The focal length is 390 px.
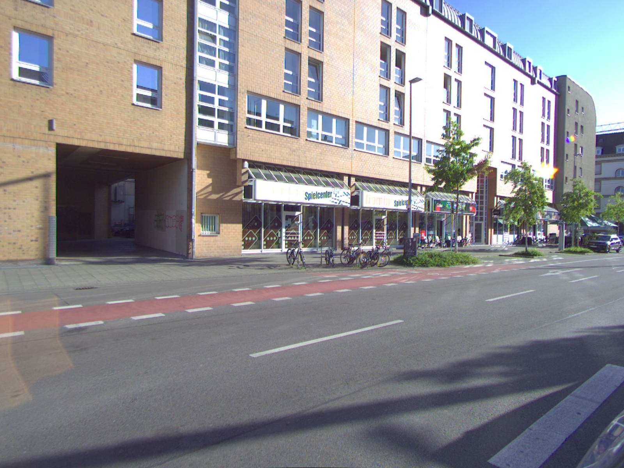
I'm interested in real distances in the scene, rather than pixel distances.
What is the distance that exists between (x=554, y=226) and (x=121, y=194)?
162ft

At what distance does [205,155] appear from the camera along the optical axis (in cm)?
1847

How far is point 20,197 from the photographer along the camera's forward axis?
44.2 feet

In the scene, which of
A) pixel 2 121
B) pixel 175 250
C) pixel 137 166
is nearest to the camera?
pixel 2 121

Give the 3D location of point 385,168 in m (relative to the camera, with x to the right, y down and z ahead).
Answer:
(4.92, -4.22, 25.92)

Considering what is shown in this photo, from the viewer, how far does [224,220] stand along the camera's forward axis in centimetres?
1923

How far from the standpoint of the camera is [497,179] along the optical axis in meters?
36.8

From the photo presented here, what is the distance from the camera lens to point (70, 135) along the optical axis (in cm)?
1437

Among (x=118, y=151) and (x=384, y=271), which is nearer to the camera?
(x=384, y=271)

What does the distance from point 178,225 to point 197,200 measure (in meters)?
1.44

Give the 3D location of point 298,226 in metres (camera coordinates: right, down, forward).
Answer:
(-0.75, -0.41, 22.44)

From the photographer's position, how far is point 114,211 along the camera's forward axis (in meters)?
36.2

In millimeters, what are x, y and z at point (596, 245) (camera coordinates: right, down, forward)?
(25468, 972, 34575)

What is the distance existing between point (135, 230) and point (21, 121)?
10.8m

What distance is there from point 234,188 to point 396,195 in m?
11.6

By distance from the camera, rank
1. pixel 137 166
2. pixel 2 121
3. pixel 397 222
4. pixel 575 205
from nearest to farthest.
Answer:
pixel 2 121
pixel 137 166
pixel 397 222
pixel 575 205

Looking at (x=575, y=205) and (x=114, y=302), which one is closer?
(x=114, y=302)

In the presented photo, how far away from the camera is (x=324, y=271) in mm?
14941

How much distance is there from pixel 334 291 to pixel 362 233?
16.5m

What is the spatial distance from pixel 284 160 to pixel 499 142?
83.4ft

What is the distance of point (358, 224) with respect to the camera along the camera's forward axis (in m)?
25.7

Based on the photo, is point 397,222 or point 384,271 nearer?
point 384,271

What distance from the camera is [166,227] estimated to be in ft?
63.7
